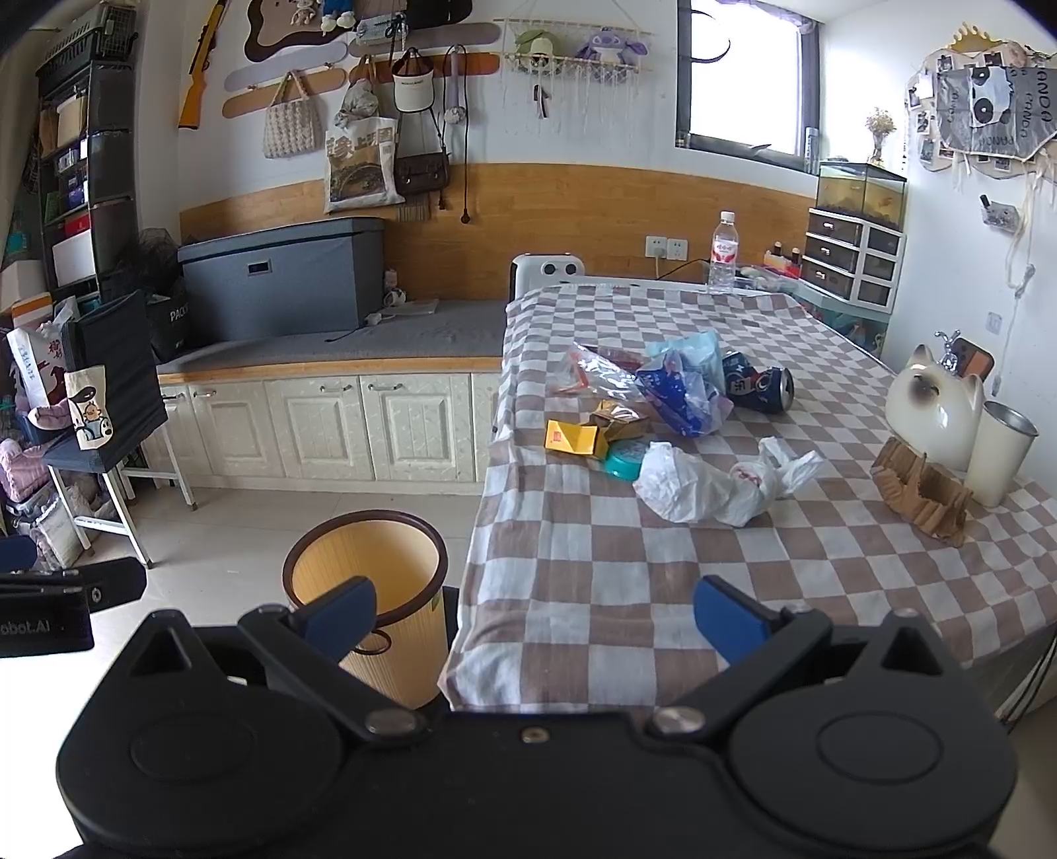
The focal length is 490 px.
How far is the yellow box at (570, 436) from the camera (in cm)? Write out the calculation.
True size ~ 5.8 cm
Endpoints: (546, 432), (608, 444)
Apparent size = sqrt((608 - 546)**2 + (444 - 432)**2) = 63 px
Distance from the camera = focal length * true size / apparent size = 490 * 5.8 / 63 = 45.1 cm
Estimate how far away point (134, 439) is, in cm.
115.7
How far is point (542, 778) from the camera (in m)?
0.05
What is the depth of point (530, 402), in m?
0.55
